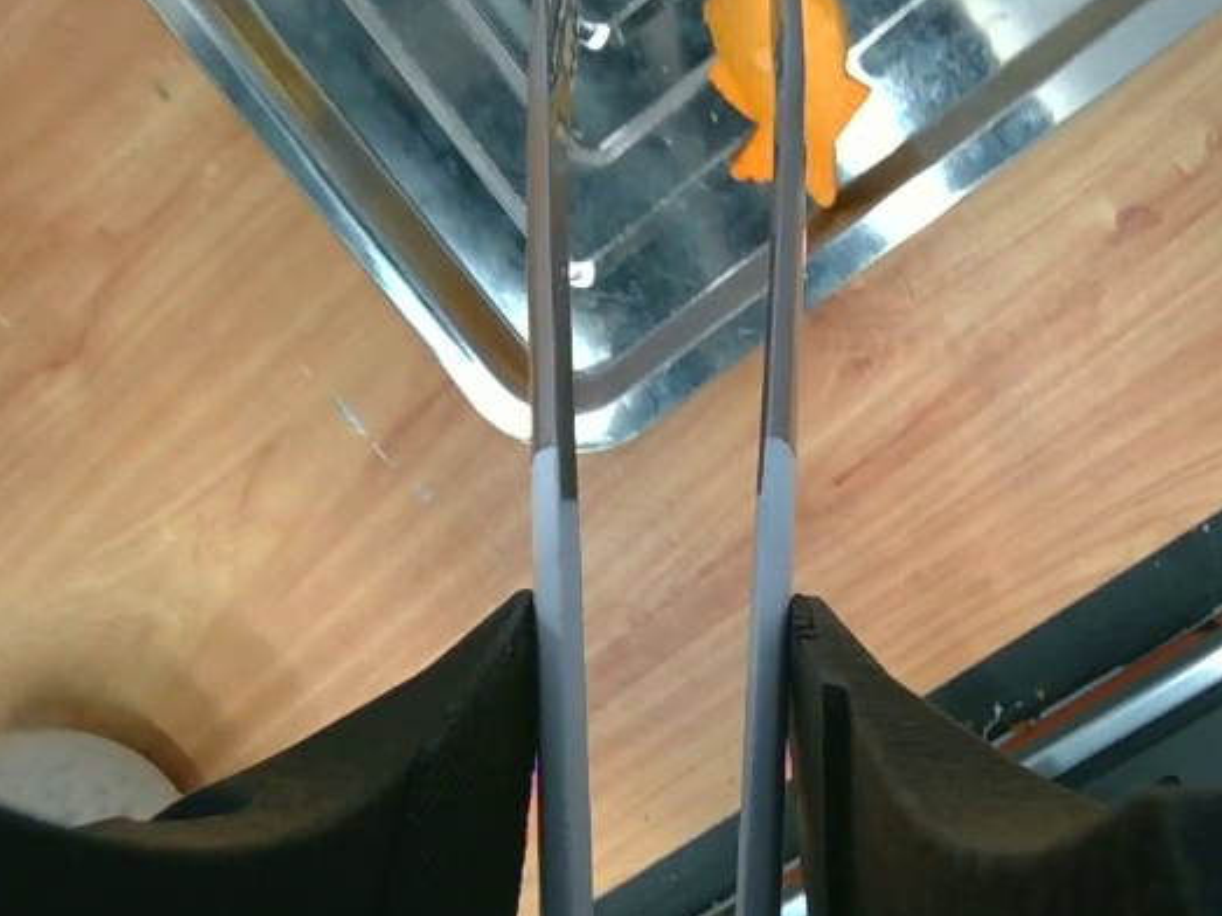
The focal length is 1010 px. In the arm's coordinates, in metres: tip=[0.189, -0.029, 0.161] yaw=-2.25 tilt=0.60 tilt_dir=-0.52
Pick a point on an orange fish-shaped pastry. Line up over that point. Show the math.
Orange fish-shaped pastry: pixel (737, 3)
Where the gripper would land: (746, 416)
Error right in the image ≈ -0.002 m
Error up in the image ≈ 0.108 m
Image right, in the arm's axes = (cos(yaw), sin(yaw)) = (cos(-2.25), sin(-2.25)) = (-0.628, -0.778)
Image up, in the arm's axes = (-sin(yaw), cos(yaw)) = (0.778, -0.628)
Move = error right × image right + error up × image up = -0.002 × (-0.628, -0.778) + 0.108 × (0.778, -0.628) = (0.085, -0.066) m
New position = tip + move = (0.189, -0.029) + (0.085, -0.066) = (0.274, -0.095) m
Distance to move = √(0.085² + (-0.066)²) = 0.108 m
Lined up to begin with (within 0.02 m)? 0.108 ≥ 0.02, so no
